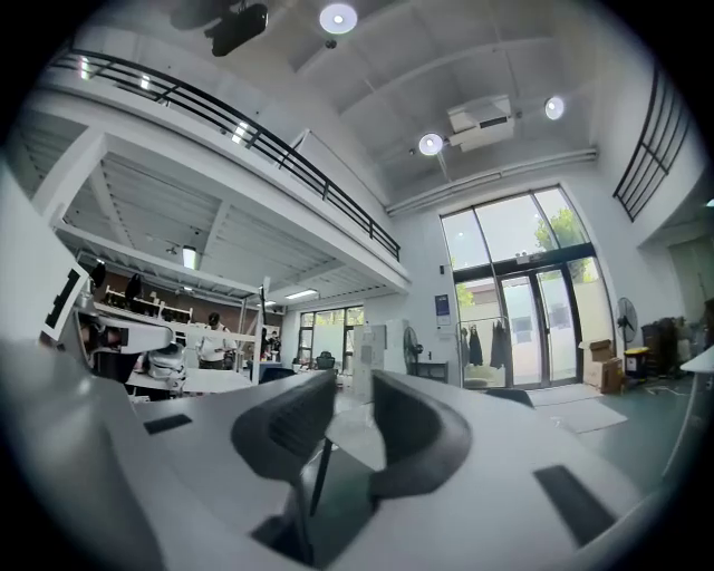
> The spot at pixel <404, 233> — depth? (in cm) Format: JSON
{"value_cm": 458.6}
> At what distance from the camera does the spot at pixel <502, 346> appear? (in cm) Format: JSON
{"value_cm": 244.7}
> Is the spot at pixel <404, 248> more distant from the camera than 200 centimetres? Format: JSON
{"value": true}
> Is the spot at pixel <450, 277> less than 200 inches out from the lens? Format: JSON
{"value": true}
